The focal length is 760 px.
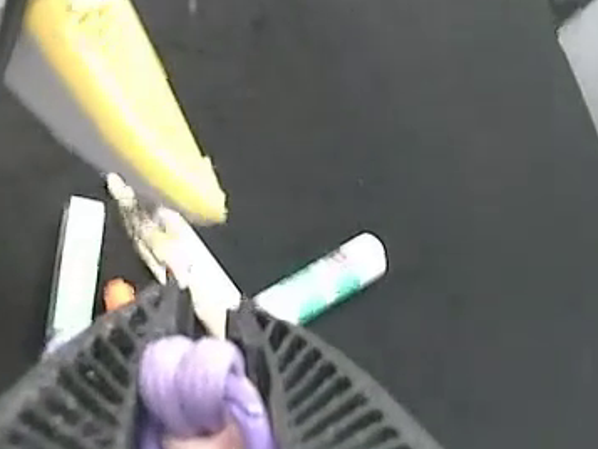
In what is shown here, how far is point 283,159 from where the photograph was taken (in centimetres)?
39.4

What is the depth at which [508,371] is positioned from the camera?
1.385 feet

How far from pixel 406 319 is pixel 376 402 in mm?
304

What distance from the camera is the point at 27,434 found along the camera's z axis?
0.090 m

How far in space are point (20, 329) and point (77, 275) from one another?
0.031 meters

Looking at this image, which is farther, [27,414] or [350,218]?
[350,218]

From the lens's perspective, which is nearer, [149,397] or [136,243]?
[149,397]

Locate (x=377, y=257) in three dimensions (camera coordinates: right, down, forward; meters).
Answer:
(0.041, 0.017, 0.402)

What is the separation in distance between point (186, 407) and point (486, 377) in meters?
0.339

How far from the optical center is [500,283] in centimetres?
43.8

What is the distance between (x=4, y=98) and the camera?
33.2 cm

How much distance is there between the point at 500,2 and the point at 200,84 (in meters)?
0.235

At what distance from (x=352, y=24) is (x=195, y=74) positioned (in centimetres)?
11.1

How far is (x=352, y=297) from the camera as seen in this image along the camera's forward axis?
389mm

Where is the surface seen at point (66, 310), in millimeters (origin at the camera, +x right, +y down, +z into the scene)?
(-97, 36, 311)

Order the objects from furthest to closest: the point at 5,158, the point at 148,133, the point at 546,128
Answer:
the point at 546,128 > the point at 5,158 > the point at 148,133

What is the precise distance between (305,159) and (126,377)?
301 mm

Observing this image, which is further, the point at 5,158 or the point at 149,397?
the point at 5,158

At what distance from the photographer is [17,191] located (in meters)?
0.323

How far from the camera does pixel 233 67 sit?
395mm

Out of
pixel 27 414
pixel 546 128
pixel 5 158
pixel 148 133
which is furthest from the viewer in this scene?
pixel 546 128

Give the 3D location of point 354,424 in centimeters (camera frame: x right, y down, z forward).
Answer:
(0.7, 2.5, 9.8)

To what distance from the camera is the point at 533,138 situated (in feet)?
1.598
